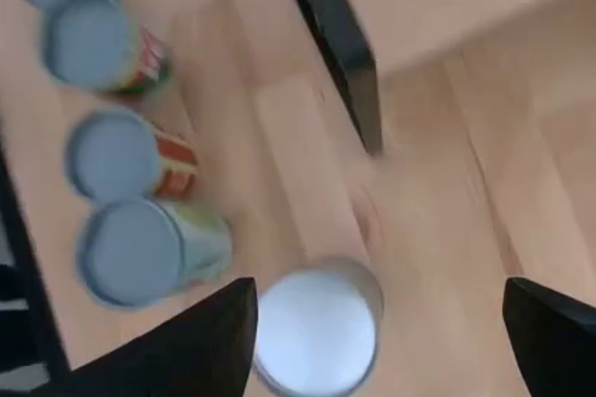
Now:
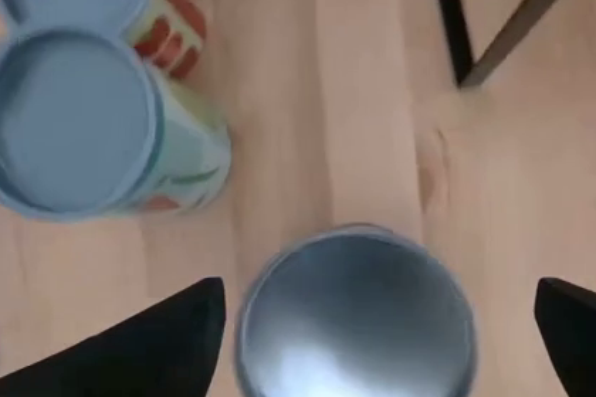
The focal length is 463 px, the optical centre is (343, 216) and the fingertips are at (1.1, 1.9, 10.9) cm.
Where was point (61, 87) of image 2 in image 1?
[121, 234]
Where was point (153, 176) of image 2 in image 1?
[186, 270]
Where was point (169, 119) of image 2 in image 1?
[186, 238]
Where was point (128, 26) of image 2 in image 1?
[148, 183]
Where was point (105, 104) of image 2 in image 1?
[148, 238]
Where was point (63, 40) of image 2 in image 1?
[115, 207]
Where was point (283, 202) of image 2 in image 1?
[273, 259]
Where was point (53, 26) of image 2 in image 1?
[109, 201]
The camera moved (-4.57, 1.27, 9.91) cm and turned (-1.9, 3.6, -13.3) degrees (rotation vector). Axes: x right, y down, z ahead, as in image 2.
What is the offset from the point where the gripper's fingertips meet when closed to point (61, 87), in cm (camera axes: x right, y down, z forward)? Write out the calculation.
In image 1: (121, 234)
Lens distortion: small
With the camera's turn undone = (121, 234) rotated by (1.9, -3.6, 13.3) degrees = (88, 162)
Disparity in y = 162 - 87 = 75 px
Pixels from centre = 162 - 216 = -54 px
Depth = (focal length * move down - pixels from centre * move ahead) / disparity = (463 * 1.27 - (-54) * 9.91) / 75 = (588.01 - (-535.14)) / 75 = 1123.15 / 75 = 15.0 cm
Right of the camera = (x - centre x) * depth / focal length = (61 - 343) * 15.0 / 463 = -9.1 cm
Down from the camera = (y - centre y) * depth / focal length = (87 - 216) * 15.0 / 463 = -4.2 cm
Offset = (right, down, depth) - fingertips = (-9.1, -4.2, 15.0) - (1.1, 1.9, 10.9) = (-10.2, -6.1, 4.1) cm
Would the fingertips close on that exact spot? no
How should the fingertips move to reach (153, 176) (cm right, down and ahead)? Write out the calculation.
In image 1: (186, 270)
Lens distortion: small
With the camera's turn undone = (186, 270) rotated by (1.9, -3.6, 13.3) degrees = (147, 214)
Disparity in y = 214 - 176 = 38 px
Pixels from centre = 214 - 216 = -2 px
Depth = (focal length * move down - pixels from centre * move ahead) / disparity = (463 * 1.27 - (-2) * 9.91) / 38 = (588.01 - (-19.82)) / 38 = 607.83 / 38 = 16.0 cm
Right of the camera = (x - centre x) * depth / focal length = (153 - 343) * 16.0 / 463 = -6.6 cm
Down from the camera = (y - centre y) * depth / focal length = (176 - 216) * 16.0 / 463 = -1.4 cm
Offset = (right, down, depth) - fingertips = (-6.6, -1.4, 16.0) - (1.1, 1.9, 10.9) = (-7.7, -3.3, 5.1) cm
Would the fingertips close on that exact spot? no
